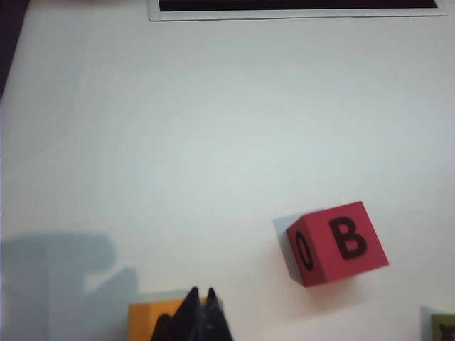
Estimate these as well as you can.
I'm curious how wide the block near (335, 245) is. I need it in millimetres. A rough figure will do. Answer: 66 millimetres.
